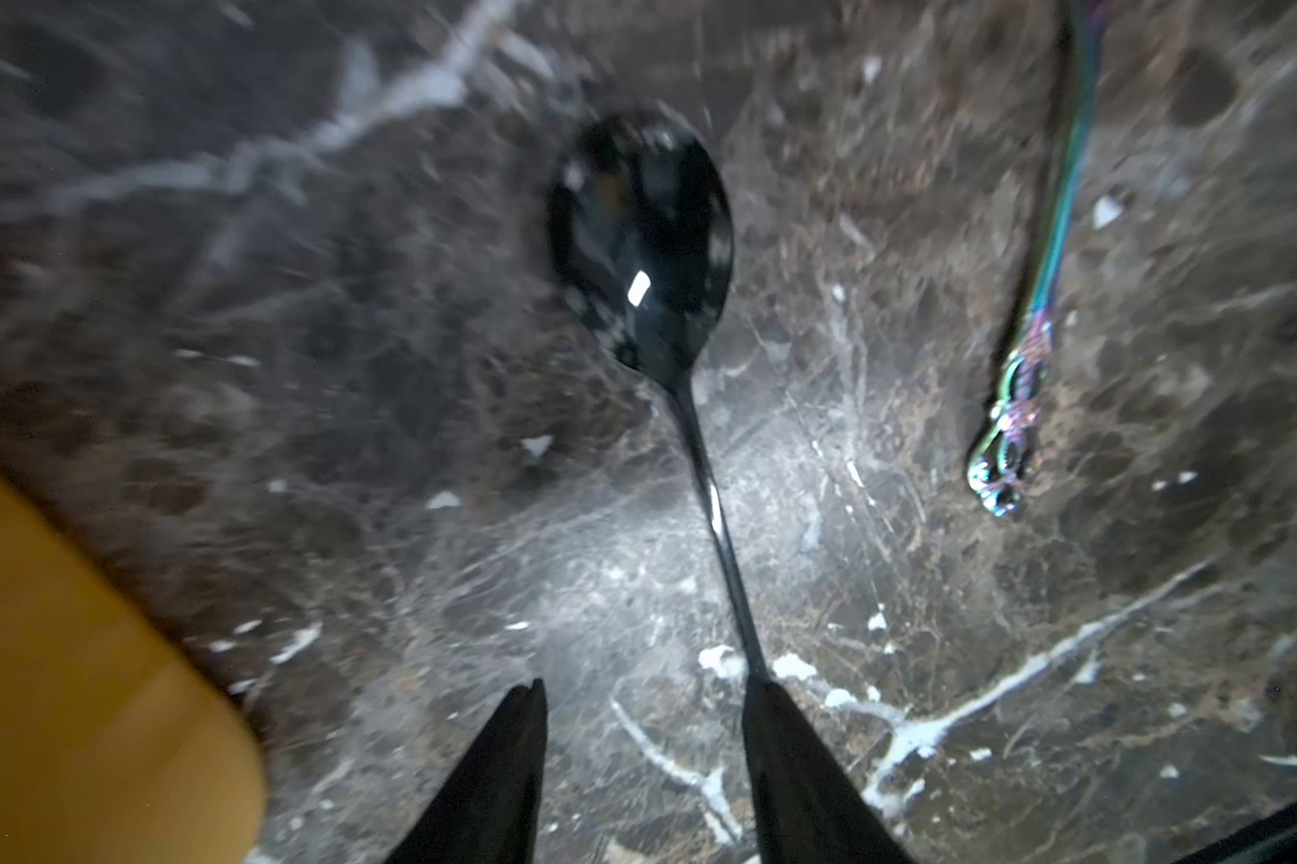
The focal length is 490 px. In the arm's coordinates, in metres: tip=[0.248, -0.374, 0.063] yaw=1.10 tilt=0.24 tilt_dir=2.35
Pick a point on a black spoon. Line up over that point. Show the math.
Black spoon: pixel (631, 293)
Spot straight below the gripper: (625, 577)
Error right in the picture ≈ 0.000 m
Error up in the picture ≈ 0.072 m
Picture right, in the arm's axes = (cos(yaw), sin(yaw)) = (cos(1.10), sin(1.10)) = (0.454, 0.891)
Picture up, in the arm's axes = (-sin(yaw), cos(yaw)) = (-0.891, 0.454)
Move = error right × picture right + error up × picture up = 0.000 × (0.454, 0.891) + 0.072 × (-0.891, 0.454) = (-0.064, 0.033) m
Goal = tip + move = (0.248, -0.374) + (-0.064, 0.033) = (0.184, -0.341) m
Distance to move = √((-0.064)² + 0.033²) = 0.072 m
Lined up already (within 0.02 m)? 0.072 ≥ 0.02, so no
